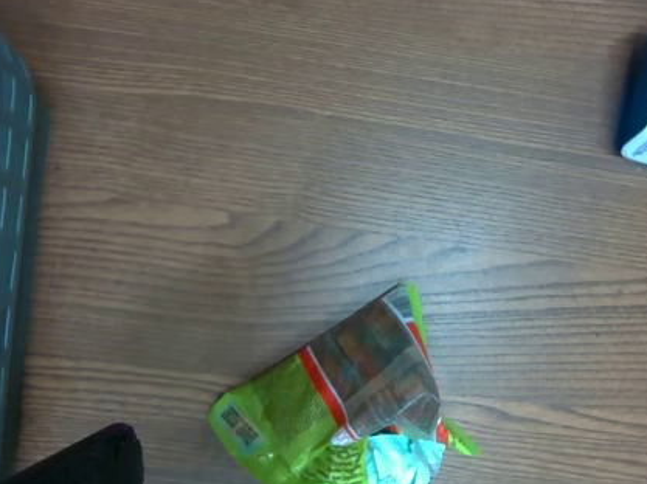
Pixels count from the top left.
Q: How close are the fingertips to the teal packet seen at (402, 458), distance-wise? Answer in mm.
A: Distance is 262 mm.
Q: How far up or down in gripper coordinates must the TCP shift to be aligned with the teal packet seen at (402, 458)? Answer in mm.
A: Go 189 mm down.
